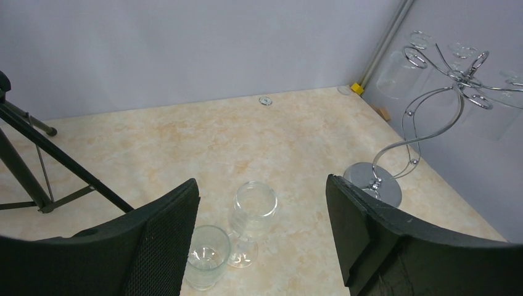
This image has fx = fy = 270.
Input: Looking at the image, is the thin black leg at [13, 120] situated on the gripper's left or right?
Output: Left
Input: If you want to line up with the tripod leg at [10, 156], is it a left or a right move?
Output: Left
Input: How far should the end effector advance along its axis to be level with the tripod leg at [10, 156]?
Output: About 13.5 centimetres
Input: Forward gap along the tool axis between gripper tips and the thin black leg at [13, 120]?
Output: About 13.8 centimetres
